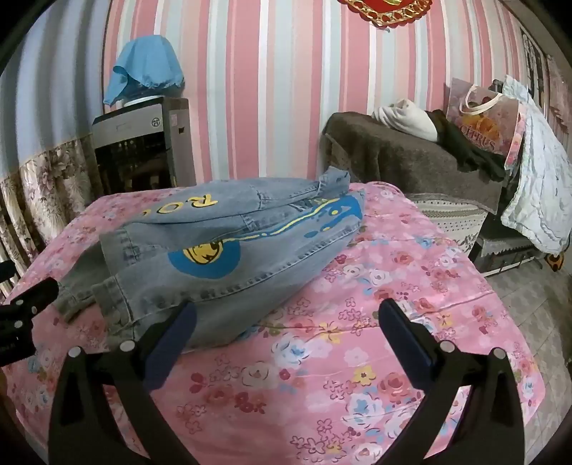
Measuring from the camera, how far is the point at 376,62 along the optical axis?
2.489ft

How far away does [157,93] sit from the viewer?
2.098 ft

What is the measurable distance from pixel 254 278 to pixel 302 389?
148 millimetres

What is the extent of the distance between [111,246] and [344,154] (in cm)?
77.9

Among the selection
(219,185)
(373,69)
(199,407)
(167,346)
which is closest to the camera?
(167,346)

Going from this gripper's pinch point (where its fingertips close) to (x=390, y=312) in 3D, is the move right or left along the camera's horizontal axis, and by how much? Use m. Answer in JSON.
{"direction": "right", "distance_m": 0.048}

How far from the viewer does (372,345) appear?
20.6 cm

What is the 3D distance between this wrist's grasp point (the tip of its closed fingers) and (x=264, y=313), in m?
0.123

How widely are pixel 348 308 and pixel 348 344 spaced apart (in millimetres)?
48

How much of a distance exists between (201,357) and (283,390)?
0.091 m

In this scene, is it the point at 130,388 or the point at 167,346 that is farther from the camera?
the point at 167,346

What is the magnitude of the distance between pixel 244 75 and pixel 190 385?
1.064m

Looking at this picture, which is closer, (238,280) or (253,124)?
(238,280)

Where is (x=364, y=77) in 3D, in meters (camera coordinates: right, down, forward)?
(0.373, -0.757, 0.807)

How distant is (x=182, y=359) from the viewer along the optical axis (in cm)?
18.6

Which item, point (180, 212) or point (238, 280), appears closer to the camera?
point (238, 280)

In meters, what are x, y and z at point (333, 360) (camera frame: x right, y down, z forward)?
(0.048, 0.128, 0.195)

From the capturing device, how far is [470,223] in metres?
0.742

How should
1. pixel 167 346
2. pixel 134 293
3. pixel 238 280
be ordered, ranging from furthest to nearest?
pixel 238 280 > pixel 134 293 > pixel 167 346

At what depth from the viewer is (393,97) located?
0.863 m

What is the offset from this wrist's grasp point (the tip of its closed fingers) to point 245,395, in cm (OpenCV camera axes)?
(-3.9, 11.2, 3.3)

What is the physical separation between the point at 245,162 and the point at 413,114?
78.8cm

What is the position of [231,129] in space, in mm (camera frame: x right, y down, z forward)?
(-258, -496, 923)

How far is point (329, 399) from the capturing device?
160 millimetres

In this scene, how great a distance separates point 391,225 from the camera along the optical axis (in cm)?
41.5

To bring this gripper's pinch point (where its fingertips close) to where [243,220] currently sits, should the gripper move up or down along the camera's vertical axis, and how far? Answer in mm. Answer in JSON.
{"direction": "up", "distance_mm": 61}

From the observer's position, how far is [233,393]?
0.163 meters
